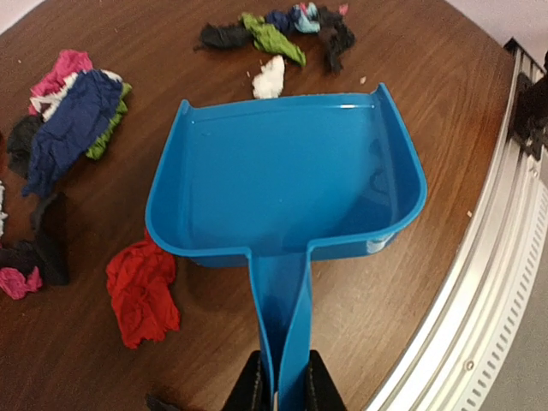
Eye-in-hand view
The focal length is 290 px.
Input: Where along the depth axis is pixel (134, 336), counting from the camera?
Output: 18.5 centimetres.
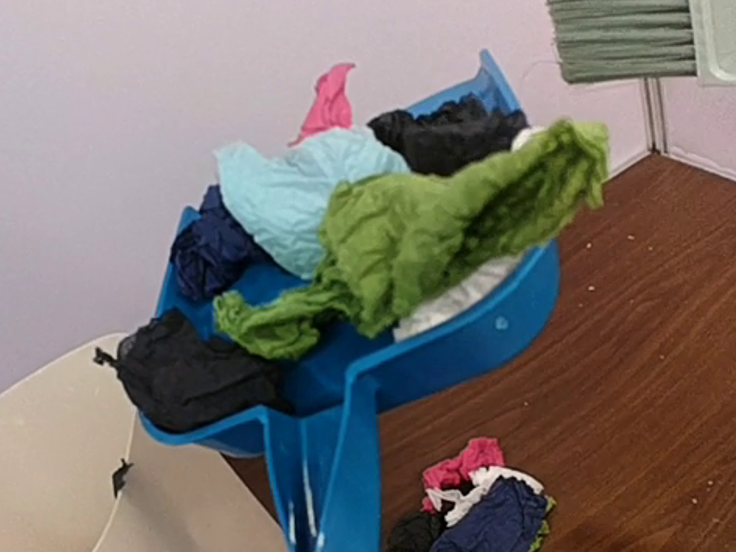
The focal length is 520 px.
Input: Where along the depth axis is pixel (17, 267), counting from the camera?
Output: 49.6 centimetres.
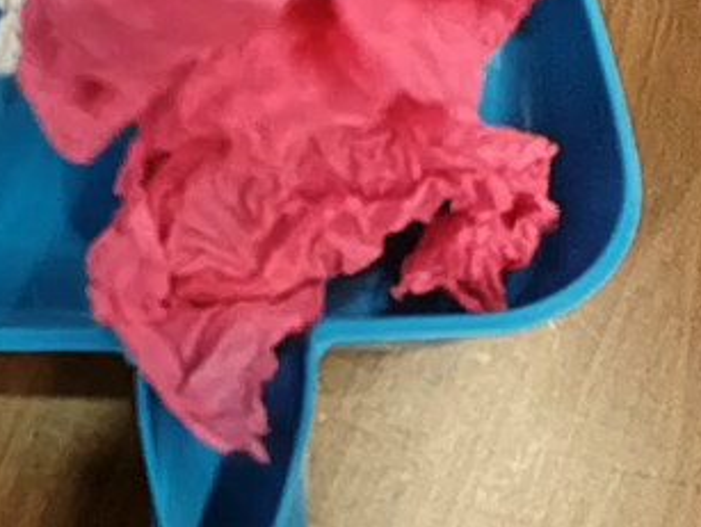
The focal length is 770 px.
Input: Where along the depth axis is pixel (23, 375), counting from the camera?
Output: 10.5 centimetres.
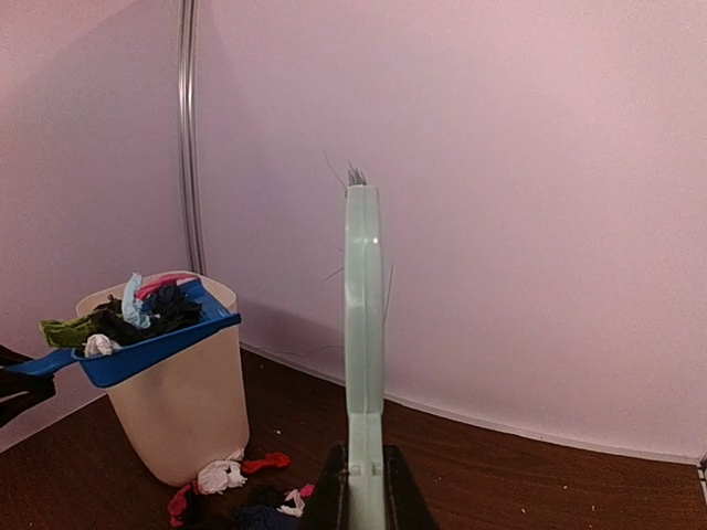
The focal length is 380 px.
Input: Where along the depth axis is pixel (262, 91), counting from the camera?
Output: 67.5 centimetres.
